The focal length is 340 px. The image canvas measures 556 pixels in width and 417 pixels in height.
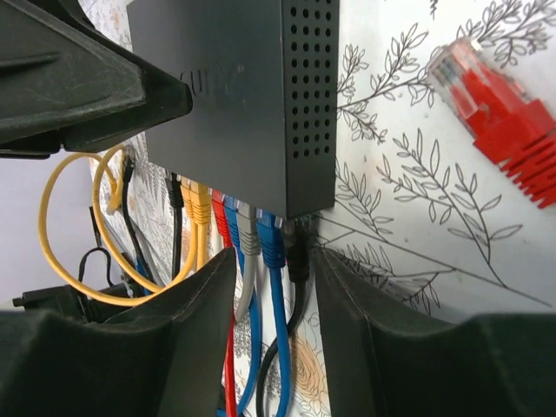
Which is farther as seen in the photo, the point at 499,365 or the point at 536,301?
the point at 536,301

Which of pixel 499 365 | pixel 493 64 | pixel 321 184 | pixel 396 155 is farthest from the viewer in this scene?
pixel 321 184

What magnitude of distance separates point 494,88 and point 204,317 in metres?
0.087

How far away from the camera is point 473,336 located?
3.5 cm

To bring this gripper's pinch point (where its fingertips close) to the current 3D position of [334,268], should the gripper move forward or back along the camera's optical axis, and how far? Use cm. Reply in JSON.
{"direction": "back", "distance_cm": 3.3}

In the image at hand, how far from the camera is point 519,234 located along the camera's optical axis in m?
0.087

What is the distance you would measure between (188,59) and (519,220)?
0.483 ft

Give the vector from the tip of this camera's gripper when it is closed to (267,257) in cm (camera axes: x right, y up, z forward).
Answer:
(-0.4, -0.2, 1.1)

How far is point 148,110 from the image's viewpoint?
5.93 inches

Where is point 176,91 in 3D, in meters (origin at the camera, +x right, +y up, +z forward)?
(-0.044, 0.052, 0.146)

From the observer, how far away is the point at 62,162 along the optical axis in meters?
0.322

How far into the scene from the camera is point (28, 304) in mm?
408

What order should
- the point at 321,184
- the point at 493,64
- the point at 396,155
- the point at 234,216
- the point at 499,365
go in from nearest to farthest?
the point at 499,365 < the point at 493,64 < the point at 396,155 < the point at 321,184 < the point at 234,216

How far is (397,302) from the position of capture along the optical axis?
87 mm

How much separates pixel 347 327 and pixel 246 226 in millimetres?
94

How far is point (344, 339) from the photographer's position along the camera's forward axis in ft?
0.271

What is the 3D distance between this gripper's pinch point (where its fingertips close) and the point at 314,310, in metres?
0.039

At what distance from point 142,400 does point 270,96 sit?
9.5 cm

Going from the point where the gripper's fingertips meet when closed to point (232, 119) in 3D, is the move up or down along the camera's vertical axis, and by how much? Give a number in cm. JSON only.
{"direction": "up", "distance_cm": 5.7}

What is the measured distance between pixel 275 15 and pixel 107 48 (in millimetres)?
67

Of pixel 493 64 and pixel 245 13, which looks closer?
pixel 493 64

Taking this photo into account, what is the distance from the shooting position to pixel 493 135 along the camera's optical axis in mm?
77

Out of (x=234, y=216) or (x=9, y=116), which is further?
(x=234, y=216)

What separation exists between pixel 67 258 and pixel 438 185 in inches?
31.71

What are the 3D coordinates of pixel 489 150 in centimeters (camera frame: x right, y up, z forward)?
(5.0, 1.4, 8.0)

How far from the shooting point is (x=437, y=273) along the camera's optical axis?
0.356ft

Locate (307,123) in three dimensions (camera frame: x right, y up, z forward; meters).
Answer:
(0.010, 0.031, 0.121)
